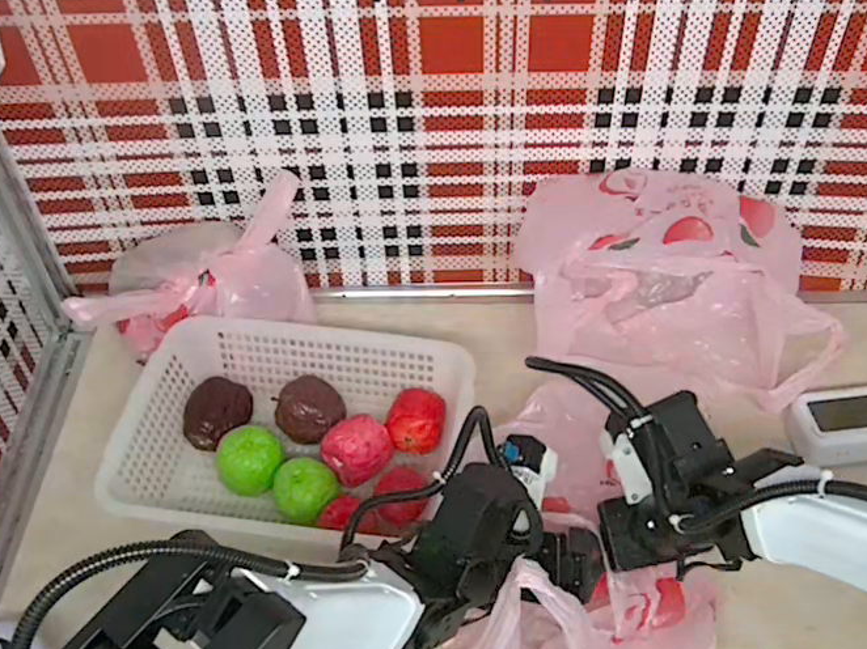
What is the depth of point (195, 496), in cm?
103.5
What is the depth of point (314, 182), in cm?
116.1
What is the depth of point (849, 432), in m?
1.037
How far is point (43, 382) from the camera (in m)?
1.213
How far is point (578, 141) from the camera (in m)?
1.121
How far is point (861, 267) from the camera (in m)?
1.244
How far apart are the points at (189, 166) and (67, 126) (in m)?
0.136
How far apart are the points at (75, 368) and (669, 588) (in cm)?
76.0
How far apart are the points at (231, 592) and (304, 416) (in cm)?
49.0
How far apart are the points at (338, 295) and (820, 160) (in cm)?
62.8
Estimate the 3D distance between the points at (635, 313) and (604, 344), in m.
0.074
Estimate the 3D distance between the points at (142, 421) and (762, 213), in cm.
72.1
